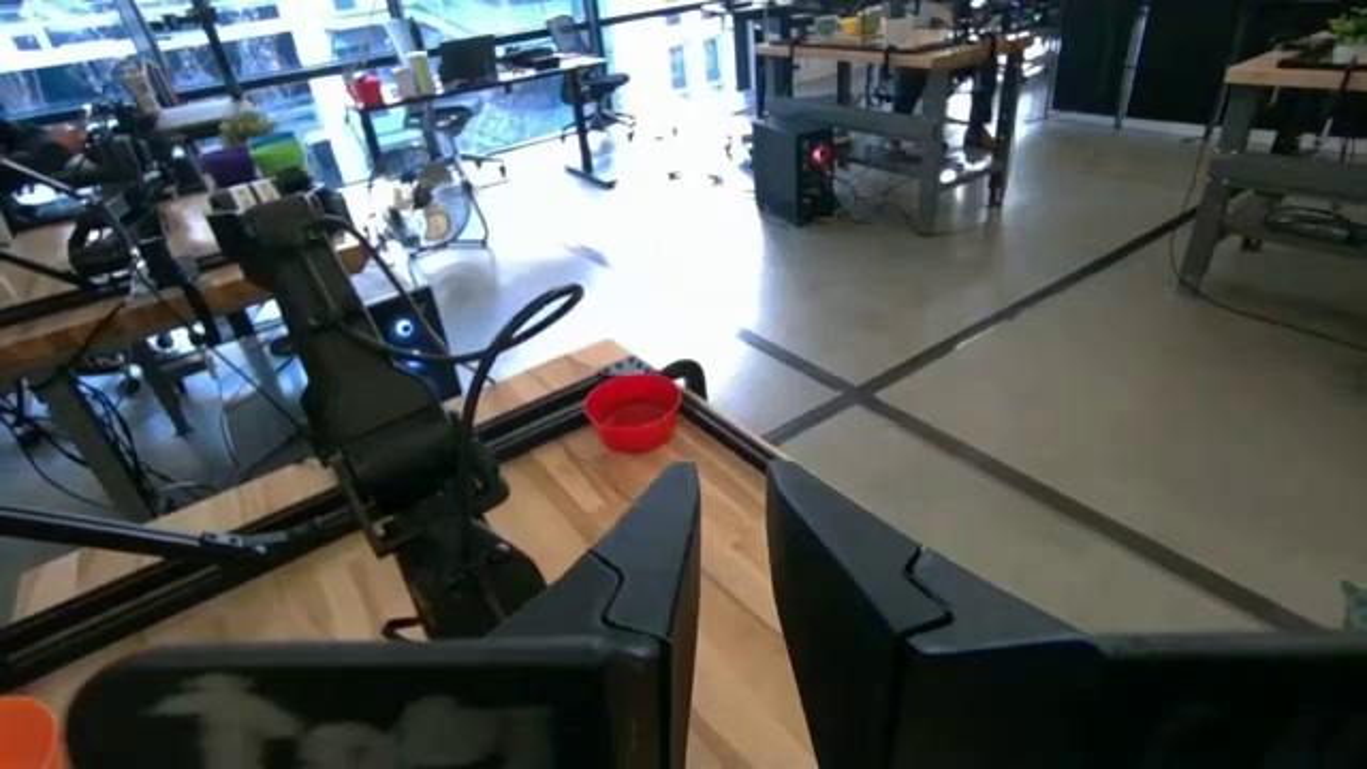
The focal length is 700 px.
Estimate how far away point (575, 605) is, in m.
0.063
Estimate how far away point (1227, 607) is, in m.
1.559
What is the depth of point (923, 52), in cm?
311.2
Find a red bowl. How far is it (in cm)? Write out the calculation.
Pixel: (633, 402)
Edge pixels: (586, 413), (676, 413)
Span in the image = 676 - 586 = 90 px
True span ≈ 11.4 cm
Depth = focal length × true span / span in the image = 700 × 11.4 / 90 = 88.7 cm
